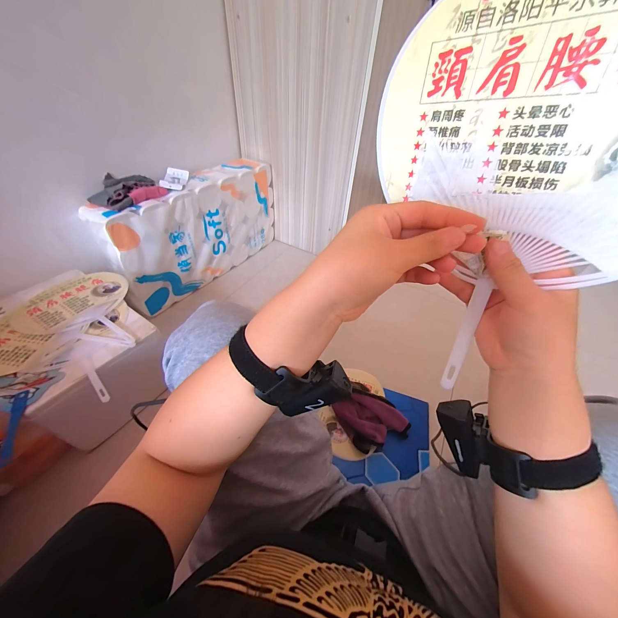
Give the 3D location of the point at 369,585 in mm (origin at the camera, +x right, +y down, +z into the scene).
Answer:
(44, 201, 190)

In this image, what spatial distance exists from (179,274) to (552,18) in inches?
35.64

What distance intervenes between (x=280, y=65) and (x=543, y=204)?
0.945 m

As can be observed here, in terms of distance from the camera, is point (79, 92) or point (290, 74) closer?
point (79, 92)

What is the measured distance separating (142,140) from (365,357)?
0.976 metres

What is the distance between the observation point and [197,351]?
29.1 centimetres

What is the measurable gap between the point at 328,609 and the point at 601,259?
28.8cm

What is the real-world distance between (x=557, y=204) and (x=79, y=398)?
71.1cm

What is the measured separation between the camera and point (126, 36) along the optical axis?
2.311ft

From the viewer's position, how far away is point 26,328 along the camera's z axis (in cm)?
53.3

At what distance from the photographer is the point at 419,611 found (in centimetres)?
18.0

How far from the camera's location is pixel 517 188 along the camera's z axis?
0.187 metres

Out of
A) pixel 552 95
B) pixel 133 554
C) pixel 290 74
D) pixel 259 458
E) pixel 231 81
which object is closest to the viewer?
pixel 552 95

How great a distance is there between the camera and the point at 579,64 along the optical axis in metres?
0.153

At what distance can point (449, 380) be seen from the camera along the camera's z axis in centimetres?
27.1

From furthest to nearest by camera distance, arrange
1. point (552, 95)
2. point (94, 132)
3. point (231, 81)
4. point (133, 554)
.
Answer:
point (231, 81) > point (94, 132) > point (133, 554) > point (552, 95)

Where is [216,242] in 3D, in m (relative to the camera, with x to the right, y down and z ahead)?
(-0.328, -0.236, 0.932)

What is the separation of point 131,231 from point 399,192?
71.5 cm

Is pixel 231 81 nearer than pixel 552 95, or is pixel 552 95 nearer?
pixel 552 95

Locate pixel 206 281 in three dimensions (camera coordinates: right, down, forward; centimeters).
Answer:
(-38.1, -10.3, 97.4)

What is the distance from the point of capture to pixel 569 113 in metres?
0.161

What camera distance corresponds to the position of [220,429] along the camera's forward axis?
0.713ft

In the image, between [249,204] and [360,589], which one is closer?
[360,589]
